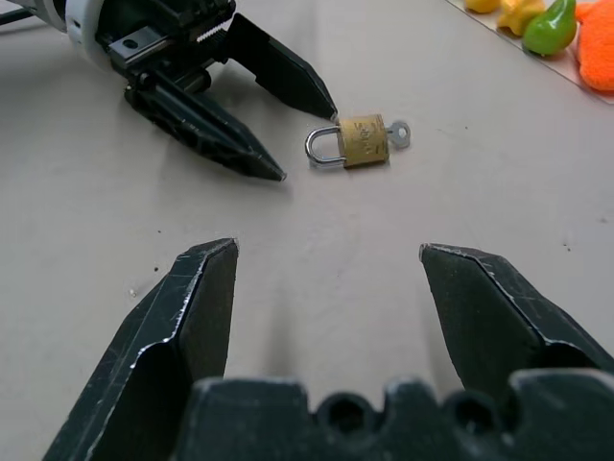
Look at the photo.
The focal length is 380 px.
depth at the brass padlock near (363, 136): 7.5 inches.
required jaw opening for the brass padlock near (363, 136): 0.9 inches.
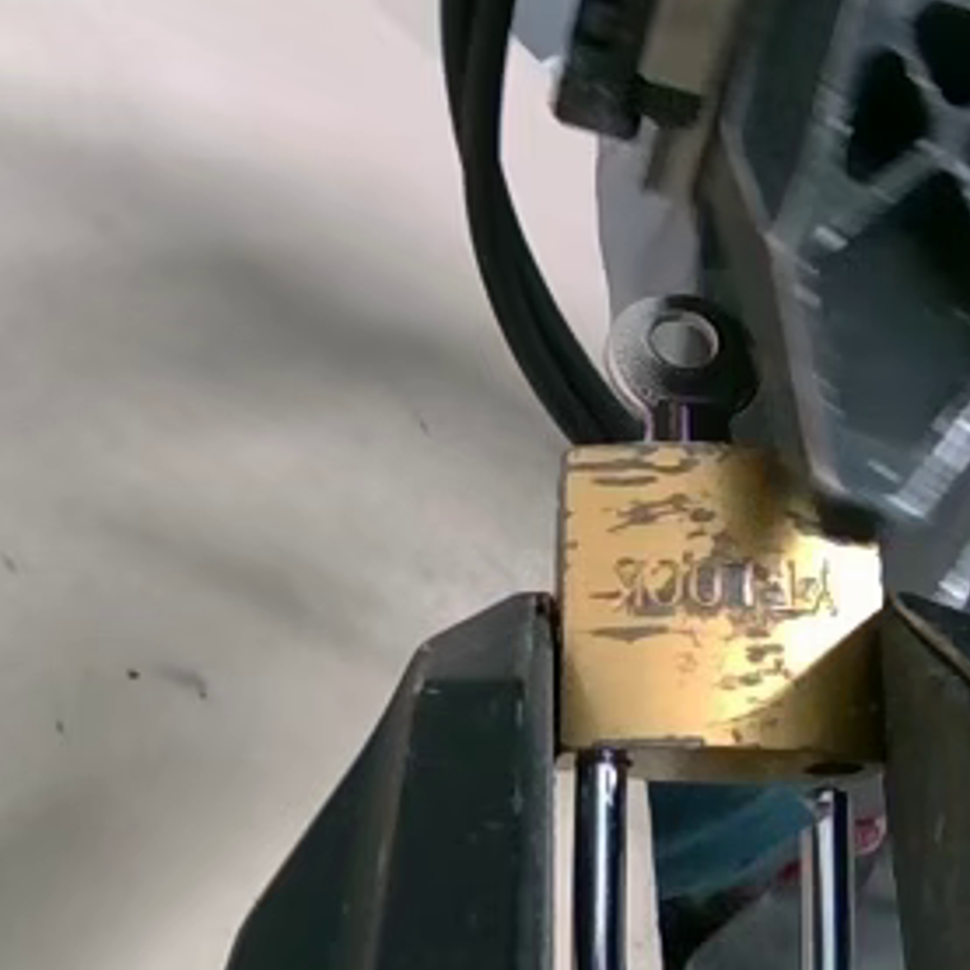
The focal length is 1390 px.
depth at the brass padlock near (716, 639): 3.8 inches.
